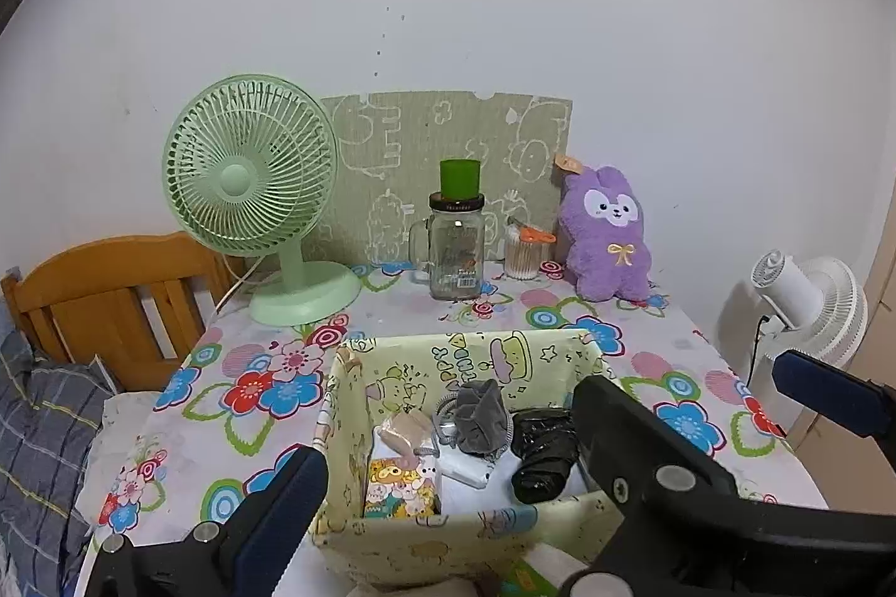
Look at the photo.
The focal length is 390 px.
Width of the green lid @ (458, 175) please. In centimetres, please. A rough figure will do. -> 5 centimetres.
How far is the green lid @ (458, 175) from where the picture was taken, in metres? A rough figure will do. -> 0.45 metres.
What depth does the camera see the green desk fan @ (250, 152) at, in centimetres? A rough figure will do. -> 30 centimetres.
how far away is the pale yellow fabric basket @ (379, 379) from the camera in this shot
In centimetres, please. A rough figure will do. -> 29 centimetres.
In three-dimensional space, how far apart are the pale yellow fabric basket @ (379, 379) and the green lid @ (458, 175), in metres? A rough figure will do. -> 0.29 metres.
